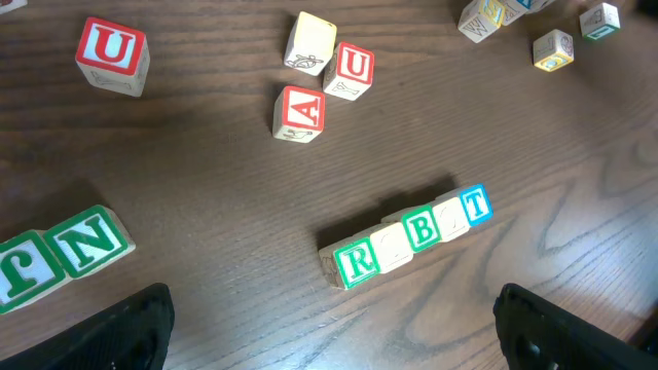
| end effector lateral offset to the green-faced cube located at [89, 241] | 13 cm left |
| gripper advance needed to reach the green-faced cube located at [89, 241] | 7 cm |
